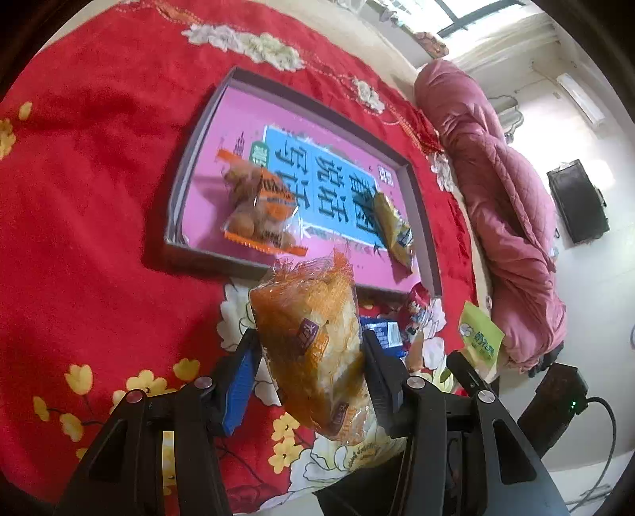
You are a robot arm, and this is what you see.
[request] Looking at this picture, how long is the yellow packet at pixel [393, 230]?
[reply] approx. 9.8 centimetres
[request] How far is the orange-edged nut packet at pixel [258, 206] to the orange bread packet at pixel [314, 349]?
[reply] approx. 9.7 centimetres
